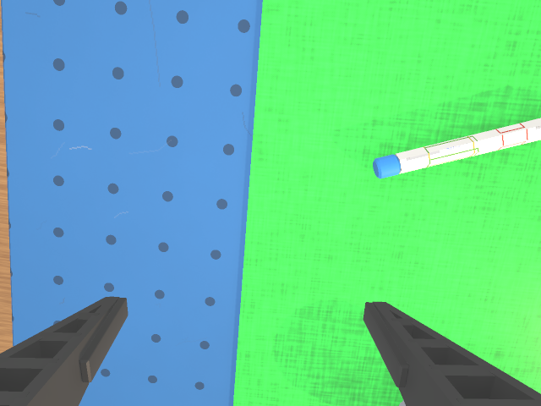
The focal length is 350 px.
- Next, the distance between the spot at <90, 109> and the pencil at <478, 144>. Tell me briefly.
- It comes to 176 millimetres.
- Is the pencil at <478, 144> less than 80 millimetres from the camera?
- nope
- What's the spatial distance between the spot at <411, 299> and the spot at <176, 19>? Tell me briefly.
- That's roughly 177 millimetres.
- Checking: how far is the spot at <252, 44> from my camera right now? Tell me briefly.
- Around 157 millimetres.
